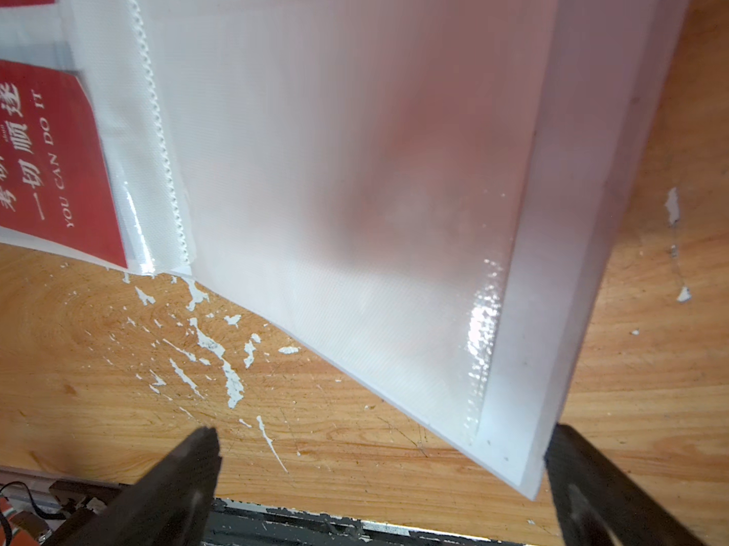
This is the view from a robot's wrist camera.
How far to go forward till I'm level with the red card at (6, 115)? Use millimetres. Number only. 99
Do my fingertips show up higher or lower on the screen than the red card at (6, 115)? lower
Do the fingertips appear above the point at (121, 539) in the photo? yes
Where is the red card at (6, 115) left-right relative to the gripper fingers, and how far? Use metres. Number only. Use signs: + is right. -0.171
